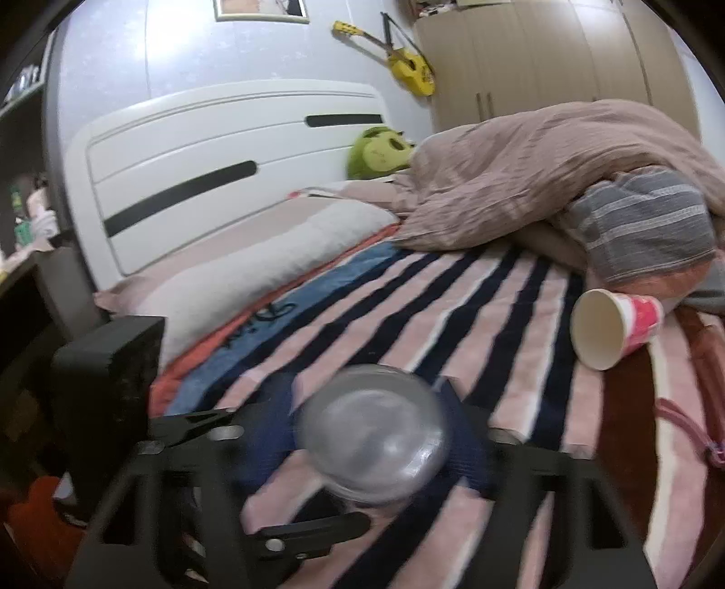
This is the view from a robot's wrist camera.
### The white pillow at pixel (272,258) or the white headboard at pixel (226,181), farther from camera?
Farther: the white headboard

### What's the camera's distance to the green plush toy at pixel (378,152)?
Depth: 41.1 in.

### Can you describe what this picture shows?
A gripper reaches over a bed with striped bedding, where a pillow, a bunched-up duvet and a tipped-over cup lie in a bedroom with pale cabinets.

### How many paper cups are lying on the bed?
Just one.

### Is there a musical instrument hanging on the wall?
Yes, a small yellow guitar.

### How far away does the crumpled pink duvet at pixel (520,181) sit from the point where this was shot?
The camera is 16.2 in from the crumpled pink duvet at pixel (520,181).

